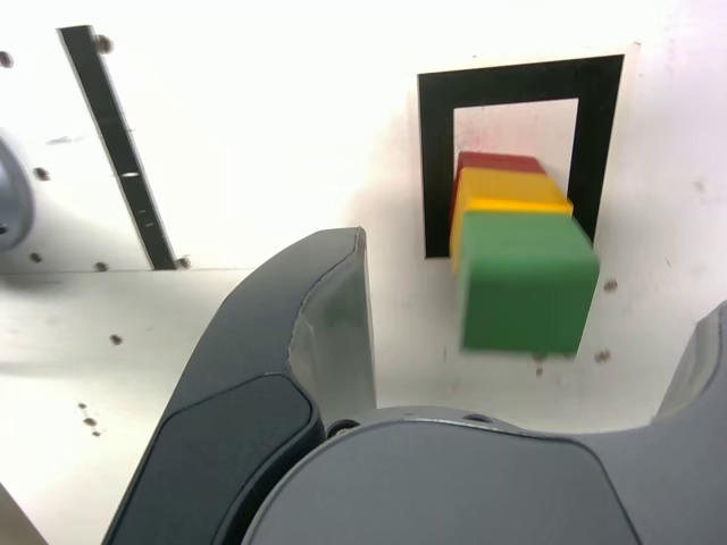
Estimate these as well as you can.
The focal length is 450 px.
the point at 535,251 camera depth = 14.7 cm.
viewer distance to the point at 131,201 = 28.5 cm.
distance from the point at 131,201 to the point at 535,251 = 25.1 cm.
